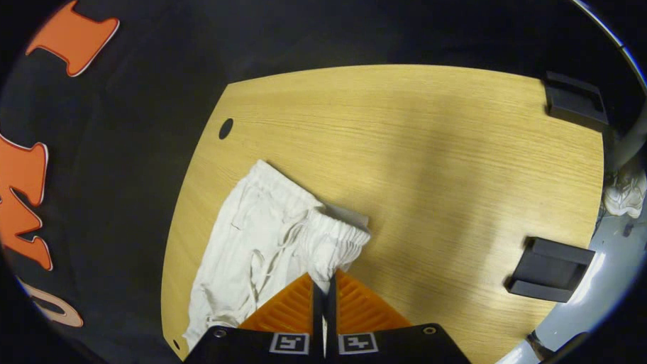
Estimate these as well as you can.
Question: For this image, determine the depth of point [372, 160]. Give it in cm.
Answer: approx. 25.1 centimeters

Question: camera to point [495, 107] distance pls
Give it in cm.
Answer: approx. 18.3 centimeters

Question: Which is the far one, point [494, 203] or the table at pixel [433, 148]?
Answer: the table at pixel [433, 148]

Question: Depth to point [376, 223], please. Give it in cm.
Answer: approx. 22.4 centimeters

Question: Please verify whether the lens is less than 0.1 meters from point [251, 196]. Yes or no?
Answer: no

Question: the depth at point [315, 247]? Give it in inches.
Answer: approx. 5.7 inches

